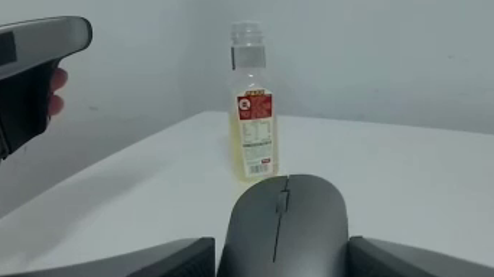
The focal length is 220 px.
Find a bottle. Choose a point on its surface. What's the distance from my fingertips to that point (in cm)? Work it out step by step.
Where the fingertips would meet: at (264, 239), depth ~ 10.7 cm
Bottle: at (253, 123), depth ~ 25.8 cm
Ahead = object depth - fingertip depth = 25.8 - 10.7 = 15.1 cm
Right of the fingertips ~ -2.2 cm
Down from the fingertips ~ -6.9 cm
Total distance = sqrt(ahead**2 + right**2 + down**2) = sqrt(15.1**2 + (-2.2)**2 + (-6.9)**2) = 16.7 cm
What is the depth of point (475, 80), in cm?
48.7
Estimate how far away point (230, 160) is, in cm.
35.8
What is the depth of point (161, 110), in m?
0.825
